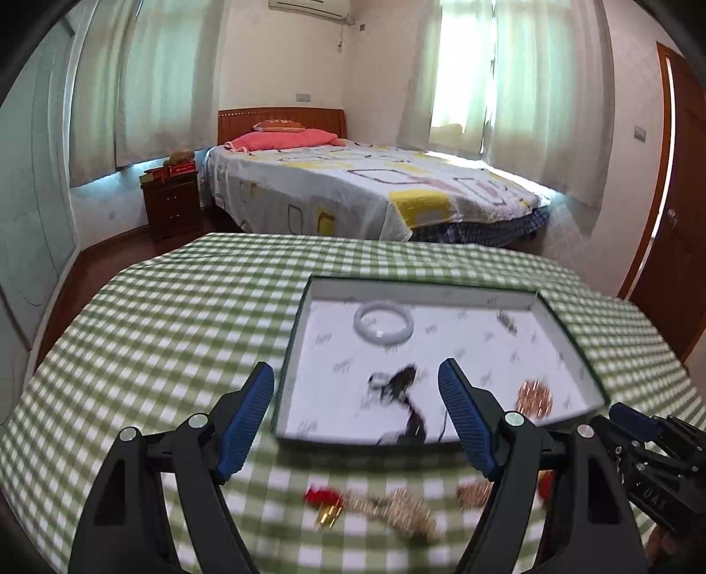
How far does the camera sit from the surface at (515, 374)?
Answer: 25.7 cm
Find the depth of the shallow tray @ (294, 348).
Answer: 24.7 cm
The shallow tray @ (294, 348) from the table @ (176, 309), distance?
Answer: 20.1 cm
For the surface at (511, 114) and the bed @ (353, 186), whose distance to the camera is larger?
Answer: The surface at (511, 114)
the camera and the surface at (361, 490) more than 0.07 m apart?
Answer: Yep
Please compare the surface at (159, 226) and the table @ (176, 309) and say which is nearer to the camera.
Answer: The table @ (176, 309)
